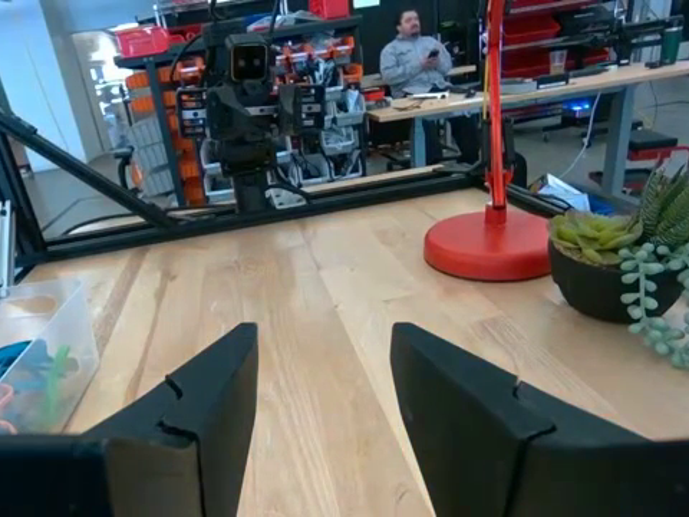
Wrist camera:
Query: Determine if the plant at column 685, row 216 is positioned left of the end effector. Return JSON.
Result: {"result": false}
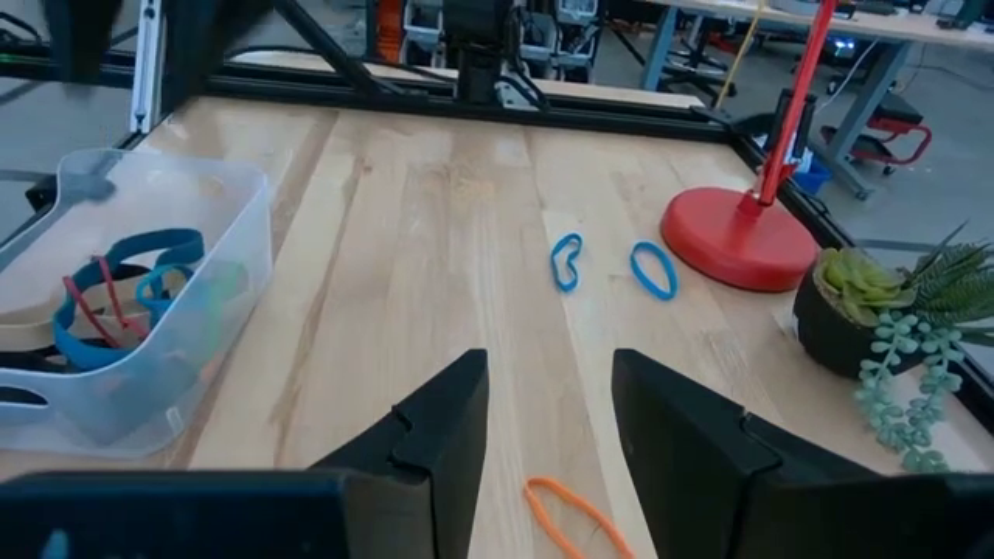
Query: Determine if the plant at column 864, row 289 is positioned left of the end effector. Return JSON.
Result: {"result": false}
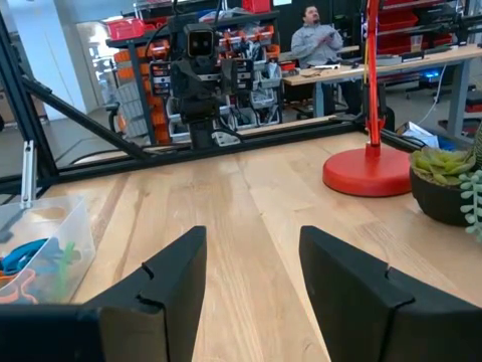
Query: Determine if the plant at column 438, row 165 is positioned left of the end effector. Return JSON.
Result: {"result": false}
